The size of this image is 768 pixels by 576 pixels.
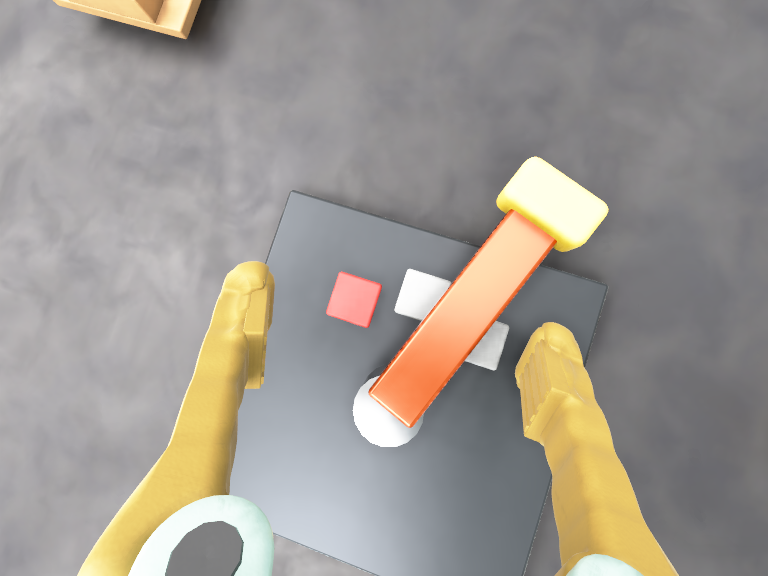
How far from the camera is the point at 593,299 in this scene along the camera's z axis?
15.3 centimetres

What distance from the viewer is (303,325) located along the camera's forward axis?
0.162 metres

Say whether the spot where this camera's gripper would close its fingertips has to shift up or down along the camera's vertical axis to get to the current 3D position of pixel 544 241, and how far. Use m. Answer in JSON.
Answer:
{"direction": "up", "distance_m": 0.032}

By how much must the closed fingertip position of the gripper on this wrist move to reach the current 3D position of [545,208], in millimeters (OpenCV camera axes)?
(52, -43, -13)

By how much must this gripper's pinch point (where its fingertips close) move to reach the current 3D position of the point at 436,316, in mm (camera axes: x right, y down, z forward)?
(13, -3, -6)

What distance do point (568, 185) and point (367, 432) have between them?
12.0 centimetres

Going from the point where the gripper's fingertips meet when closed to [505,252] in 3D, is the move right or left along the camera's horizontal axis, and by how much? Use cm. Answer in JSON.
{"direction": "right", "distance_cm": 4.0}

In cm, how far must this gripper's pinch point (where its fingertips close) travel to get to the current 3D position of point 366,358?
3.4

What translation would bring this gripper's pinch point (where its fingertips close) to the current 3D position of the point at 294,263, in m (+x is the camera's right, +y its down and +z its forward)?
(-0.051, -0.026, 0.030)

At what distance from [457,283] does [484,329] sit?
0.020m

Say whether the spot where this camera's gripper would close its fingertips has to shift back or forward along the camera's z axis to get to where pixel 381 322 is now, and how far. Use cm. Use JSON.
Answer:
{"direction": "forward", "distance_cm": 2.4}

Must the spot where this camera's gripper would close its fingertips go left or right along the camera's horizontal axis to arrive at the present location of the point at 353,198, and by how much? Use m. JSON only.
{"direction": "left", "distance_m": 0.023}

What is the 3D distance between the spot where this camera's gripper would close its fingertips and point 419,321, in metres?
0.025

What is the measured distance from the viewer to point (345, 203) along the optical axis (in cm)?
17.7

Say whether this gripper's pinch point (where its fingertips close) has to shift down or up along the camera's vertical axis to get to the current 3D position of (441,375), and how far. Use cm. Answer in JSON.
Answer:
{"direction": "down", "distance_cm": 1.9}

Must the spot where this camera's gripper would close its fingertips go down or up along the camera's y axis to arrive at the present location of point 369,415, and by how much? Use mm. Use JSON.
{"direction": "down", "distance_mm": 36}

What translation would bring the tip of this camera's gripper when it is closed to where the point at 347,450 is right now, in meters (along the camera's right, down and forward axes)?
(-0.024, 0.062, 0.021)

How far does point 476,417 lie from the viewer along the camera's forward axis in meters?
0.153

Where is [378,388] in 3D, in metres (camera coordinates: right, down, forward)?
(-0.002, 0.039, 0.129)

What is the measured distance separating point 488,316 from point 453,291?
0.016 meters
